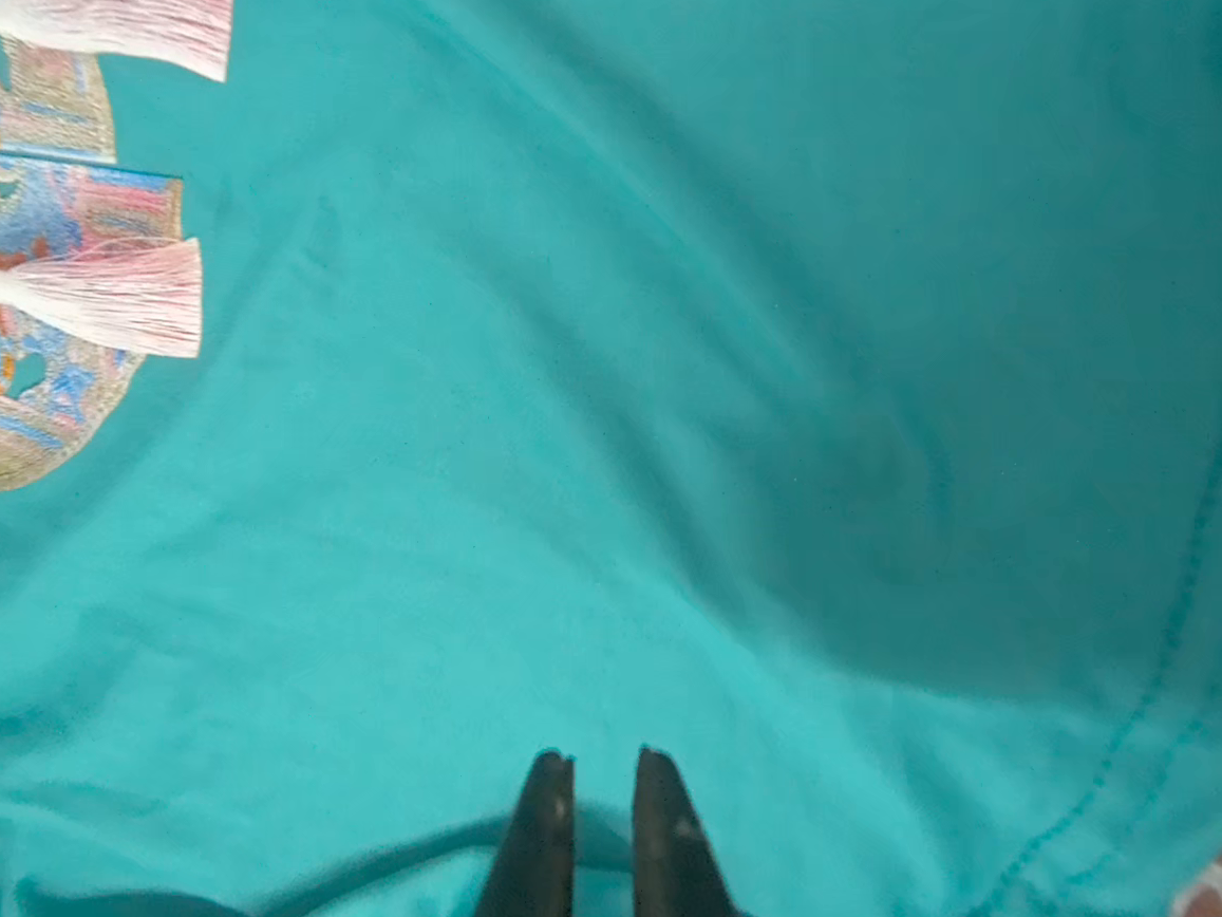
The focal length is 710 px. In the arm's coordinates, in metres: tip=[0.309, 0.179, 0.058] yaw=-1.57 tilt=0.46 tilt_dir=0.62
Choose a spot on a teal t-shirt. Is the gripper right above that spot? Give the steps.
Teal t-shirt: pixel (593, 289)
Where the gripper would land: (656, 628)
Offset right in the image ~ -0.012 m
Offset up in the image ~ 0.061 m
Image right, in the arm's axes = (cos(yaw), sin(yaw)) = (cos(-1.57), sin(-1.57)) = (0.001, -1.000)
Image up, in the arm's axes = (-sin(yaw), cos(yaw)) = (1.000, 0.001)
Move = offset right * image right + offset up * image up = -0.012 * (0.001, -1.000) + 0.061 * (1.000, 0.001) = (0.061, 0.012) m
Goal = tip + move = (0.309, 0.179) + (0.061, 0.012) = (0.370, 0.191) m
Length of the move = sqrt(0.061**2 + 0.012**2) = 0.062 m
Lined up (within 0.02 m)? 0.062 >= 0.02, so no
